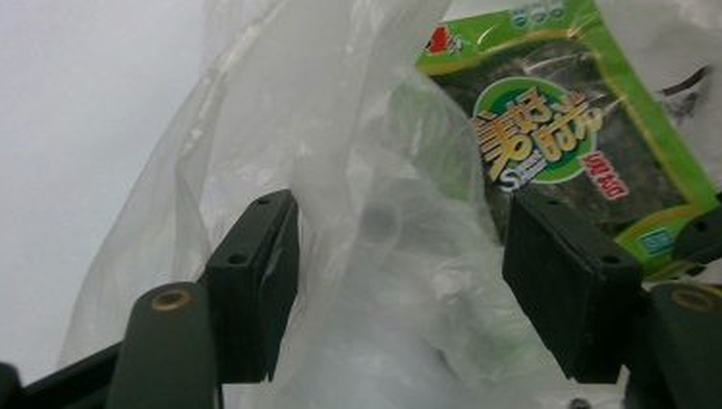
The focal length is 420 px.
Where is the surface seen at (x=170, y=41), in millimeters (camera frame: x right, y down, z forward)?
(-89, -76, 193)

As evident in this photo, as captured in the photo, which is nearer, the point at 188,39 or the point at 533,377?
the point at 533,377

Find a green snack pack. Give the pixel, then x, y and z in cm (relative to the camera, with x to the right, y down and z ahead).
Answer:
(553, 126), at (7.7, -3.1, 16.7)

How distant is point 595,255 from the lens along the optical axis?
0.070 meters

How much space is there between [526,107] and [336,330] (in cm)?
11.5

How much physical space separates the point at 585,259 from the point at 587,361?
0.017 metres

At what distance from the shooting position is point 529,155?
0.161m

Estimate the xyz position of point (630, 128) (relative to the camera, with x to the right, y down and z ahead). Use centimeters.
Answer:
(10.8, -3.1, 16.6)

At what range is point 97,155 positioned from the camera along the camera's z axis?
172 mm

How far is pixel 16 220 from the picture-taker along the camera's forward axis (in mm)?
161

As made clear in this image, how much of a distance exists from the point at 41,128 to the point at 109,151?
1.27 inches

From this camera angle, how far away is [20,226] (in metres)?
0.161

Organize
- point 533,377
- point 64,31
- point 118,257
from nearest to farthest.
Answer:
point 533,377 < point 118,257 < point 64,31

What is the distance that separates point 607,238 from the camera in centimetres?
7.6

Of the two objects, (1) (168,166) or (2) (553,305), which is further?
(1) (168,166)

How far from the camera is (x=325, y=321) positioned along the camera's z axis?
0.141 m

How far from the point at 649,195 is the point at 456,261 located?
8.1 cm

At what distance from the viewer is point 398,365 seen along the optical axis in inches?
5.26
